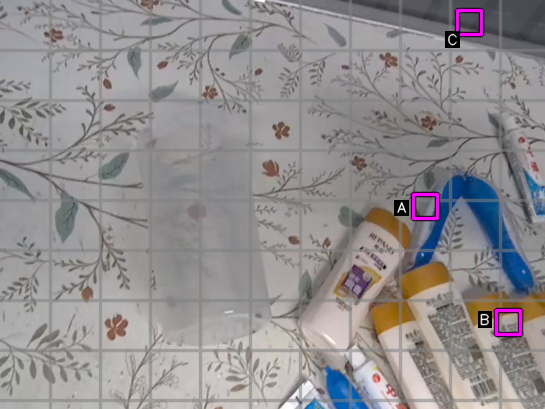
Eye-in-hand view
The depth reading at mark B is 15 inches.
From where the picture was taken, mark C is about 23 inches away.
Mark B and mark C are 14 inches apart.
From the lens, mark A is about 18 inches away.
